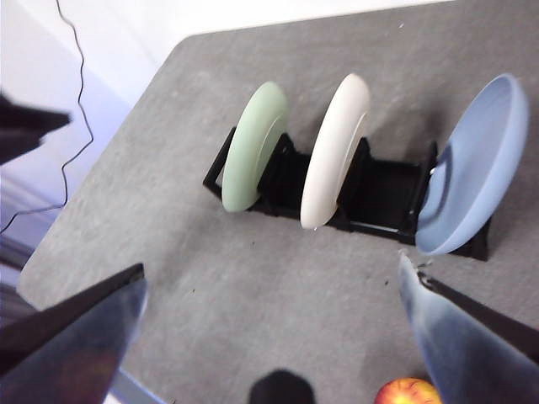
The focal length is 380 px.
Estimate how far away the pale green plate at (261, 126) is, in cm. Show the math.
Real size ≈ 18.4 cm
Edges: (227, 210), (278, 86)
Size in pixels = √((278 - 227)² + (210 - 86)²) = 134 px
Distance from the camera = focal length × real size / size in pixels = 380 × 18.4 / 134 = 52.2 cm
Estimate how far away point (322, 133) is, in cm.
39.0
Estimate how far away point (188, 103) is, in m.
0.90
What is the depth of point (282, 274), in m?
0.55
